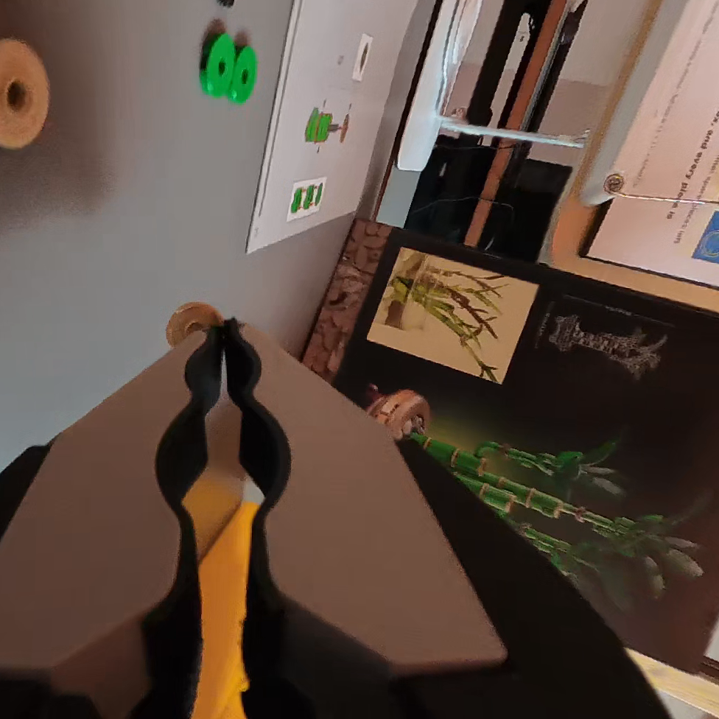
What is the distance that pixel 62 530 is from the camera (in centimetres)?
7.3

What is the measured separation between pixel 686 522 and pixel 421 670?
1.140ft

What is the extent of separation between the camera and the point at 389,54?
1.123 ft

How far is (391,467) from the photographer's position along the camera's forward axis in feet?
0.306

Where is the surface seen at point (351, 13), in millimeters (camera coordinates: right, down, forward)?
(-6, -145, 261)

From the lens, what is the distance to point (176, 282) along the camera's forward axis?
18.6 centimetres

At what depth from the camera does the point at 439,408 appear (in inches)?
14.98

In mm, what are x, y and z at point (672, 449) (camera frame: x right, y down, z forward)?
(166, 51, 372)

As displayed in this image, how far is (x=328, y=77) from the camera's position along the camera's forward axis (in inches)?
10.25

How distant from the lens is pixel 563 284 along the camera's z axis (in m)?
0.388

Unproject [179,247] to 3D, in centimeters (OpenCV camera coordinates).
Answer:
(-5.8, -3.6, 18.0)

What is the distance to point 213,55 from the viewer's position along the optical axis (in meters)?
0.158

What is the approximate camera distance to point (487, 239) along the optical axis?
168.4cm
